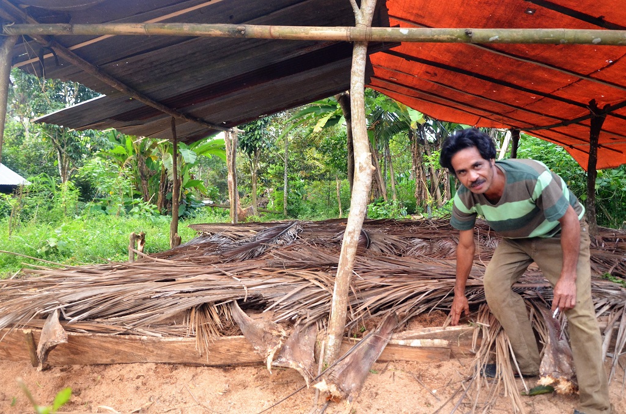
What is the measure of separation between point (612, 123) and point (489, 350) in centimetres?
324

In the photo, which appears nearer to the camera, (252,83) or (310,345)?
(310,345)

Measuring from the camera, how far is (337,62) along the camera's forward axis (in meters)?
3.61

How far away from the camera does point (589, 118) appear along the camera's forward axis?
160 inches

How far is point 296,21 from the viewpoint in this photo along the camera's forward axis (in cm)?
273

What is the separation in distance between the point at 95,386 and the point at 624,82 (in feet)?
13.7

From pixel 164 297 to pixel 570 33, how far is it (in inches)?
105

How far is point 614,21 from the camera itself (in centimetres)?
246

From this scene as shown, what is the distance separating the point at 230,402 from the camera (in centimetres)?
212

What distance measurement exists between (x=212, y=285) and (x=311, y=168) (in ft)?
36.2

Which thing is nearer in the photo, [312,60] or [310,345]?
[310,345]

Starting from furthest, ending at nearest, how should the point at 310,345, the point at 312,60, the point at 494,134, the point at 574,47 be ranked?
the point at 494,134, the point at 312,60, the point at 574,47, the point at 310,345

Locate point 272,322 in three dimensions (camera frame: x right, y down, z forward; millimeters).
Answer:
(-223, 646, 2254)

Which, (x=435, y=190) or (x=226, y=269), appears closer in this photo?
(x=226, y=269)

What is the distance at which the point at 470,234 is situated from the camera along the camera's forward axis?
2176mm

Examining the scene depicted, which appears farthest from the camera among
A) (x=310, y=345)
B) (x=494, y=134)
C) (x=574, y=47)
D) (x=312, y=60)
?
(x=494, y=134)

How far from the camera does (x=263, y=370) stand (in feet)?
7.48

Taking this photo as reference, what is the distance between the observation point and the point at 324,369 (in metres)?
2.11

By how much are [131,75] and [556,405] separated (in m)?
3.34

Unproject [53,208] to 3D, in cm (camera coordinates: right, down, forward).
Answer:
(-500, 3, 780)

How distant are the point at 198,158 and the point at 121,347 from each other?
913 centimetres

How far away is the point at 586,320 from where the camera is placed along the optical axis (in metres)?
1.86

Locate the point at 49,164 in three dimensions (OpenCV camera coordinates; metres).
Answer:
(-8.54, -1.38, 13.12)
